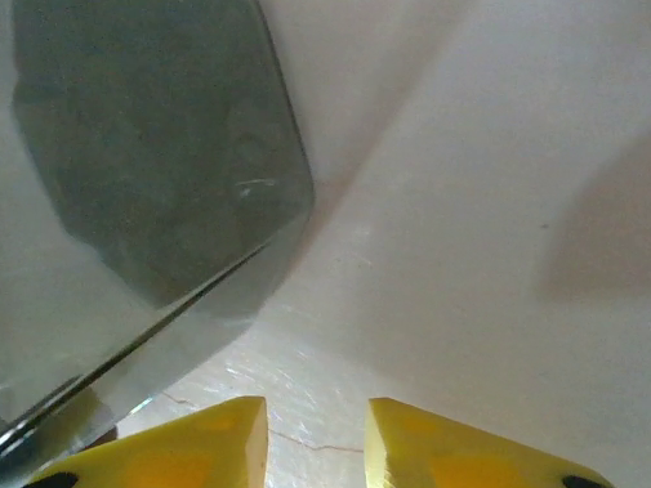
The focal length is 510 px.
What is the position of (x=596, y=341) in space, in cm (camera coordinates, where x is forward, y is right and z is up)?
(7.6, 4.0, -1.5)

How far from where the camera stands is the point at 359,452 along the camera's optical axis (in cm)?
11.1

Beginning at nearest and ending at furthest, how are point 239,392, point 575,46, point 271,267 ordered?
point 575,46, point 271,267, point 239,392

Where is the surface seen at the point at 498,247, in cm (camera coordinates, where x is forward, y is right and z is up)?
(7.8, 2.6, -0.1)

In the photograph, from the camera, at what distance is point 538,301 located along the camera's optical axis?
0.078 meters

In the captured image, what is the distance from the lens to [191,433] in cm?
7.4

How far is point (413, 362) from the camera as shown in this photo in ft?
0.309

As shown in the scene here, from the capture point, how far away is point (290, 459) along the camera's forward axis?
12.5 centimetres

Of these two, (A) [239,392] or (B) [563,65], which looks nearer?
(B) [563,65]

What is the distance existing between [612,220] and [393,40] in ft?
0.128

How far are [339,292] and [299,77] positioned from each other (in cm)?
4.0

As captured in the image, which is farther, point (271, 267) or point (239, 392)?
point (239, 392)

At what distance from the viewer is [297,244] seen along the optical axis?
97mm

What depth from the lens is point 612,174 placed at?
66 mm

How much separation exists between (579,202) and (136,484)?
71mm

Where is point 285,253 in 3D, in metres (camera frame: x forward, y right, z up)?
(0.098, -0.008, -0.002)

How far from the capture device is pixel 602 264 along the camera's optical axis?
0.071 metres

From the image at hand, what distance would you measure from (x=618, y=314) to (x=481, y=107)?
0.035 metres

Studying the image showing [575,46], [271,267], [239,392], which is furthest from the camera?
[239,392]

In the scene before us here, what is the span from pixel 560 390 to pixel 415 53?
0.188 ft

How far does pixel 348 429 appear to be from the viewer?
0.360 ft

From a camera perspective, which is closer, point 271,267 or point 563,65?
point 563,65
